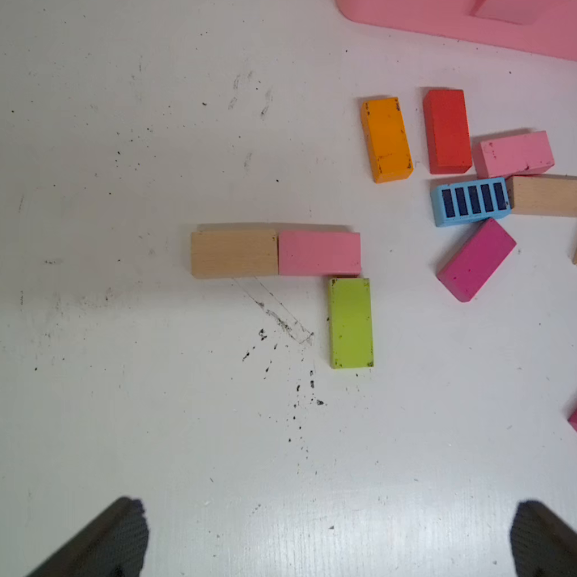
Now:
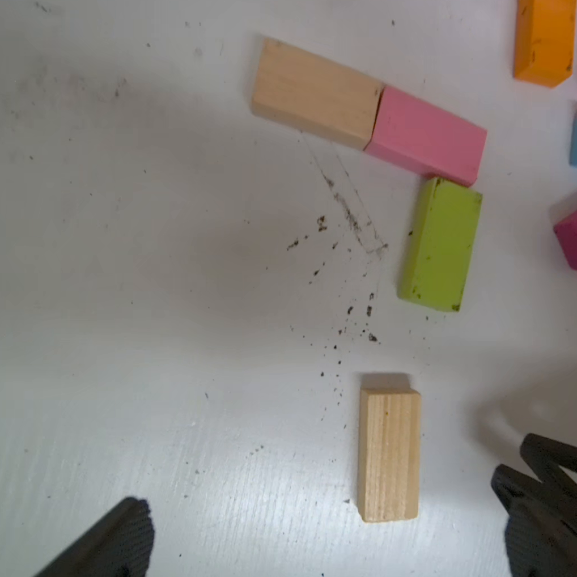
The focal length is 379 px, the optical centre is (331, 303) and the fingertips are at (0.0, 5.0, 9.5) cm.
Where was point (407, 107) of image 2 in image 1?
[297, 239]
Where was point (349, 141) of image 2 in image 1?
[265, 274]
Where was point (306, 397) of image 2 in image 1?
[282, 459]
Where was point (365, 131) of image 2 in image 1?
[273, 266]
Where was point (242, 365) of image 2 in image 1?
[231, 451]
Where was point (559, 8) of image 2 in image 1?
[389, 128]
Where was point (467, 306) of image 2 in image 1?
[380, 360]
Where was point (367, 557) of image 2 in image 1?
[358, 566]
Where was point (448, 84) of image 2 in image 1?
[327, 205]
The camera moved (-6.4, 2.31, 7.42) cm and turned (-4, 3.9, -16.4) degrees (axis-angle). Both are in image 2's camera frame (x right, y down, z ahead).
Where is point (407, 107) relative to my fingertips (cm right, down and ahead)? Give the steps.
Same point in image 1: (297, 239)
Lens distortion: small
Corrected for the turn = (297, 239) rotated by (4, -3.9, 16.4) degrees = (294, 200)
Disparity in x = 294 - 407 = -113 px
Pixels from centre = 294 - 331 = -37 px
Depth = (focal length * move right - pixels from centre * move ahead) / disparity = (379 * (-6.4) - (-37) * 7.42) / (-113) = (-2425.6 - (-274.54)) / (-113) = -2151.06 / (-113) = 19.0 cm
Right of the camera ~ 3.9 cm
Down from the camera ~ -9.2 cm
From the fingertips = (right, down, depth) - fingertips = (3.9, -9.2, 19.0) - (0.0, 5.0, 9.5) = (3.9, -14.2, 9.5) cm
If I closed now, would that point be between the fingertips? no
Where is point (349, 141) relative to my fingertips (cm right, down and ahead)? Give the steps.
Same point in image 1: (265, 274)
Lens distortion: small
Corrected for the turn = (265, 274) rotated by (4, -3.9, 16.4) degrees = (253, 225)
Disparity in x = 253 - 349 = -96 px
Pixels from centre = 253 - 331 = -78 px
Depth = (focal length * move right - pixels from centre * move ahead) / disparity = (379 * (-6.4) - (-78) * 7.42) / (-96) = (-2425.6 - (-578.76)) / (-96) = -1846.84 / (-96) = 19.2 cm
Right of the camera ~ 0.9 cm
Down from the camera ~ -7.7 cm
From the fingertips = (right, down, depth) - fingertips = (0.9, -7.7, 19.2) - (0.0, 5.0, 9.5) = (0.9, -12.7, 9.7) cm
If I closed now, would that point be between the fingertips? no
